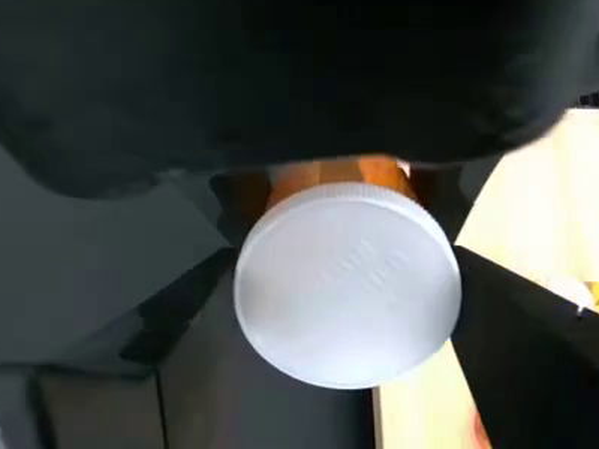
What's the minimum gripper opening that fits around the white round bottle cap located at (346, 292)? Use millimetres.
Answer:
43 mm.
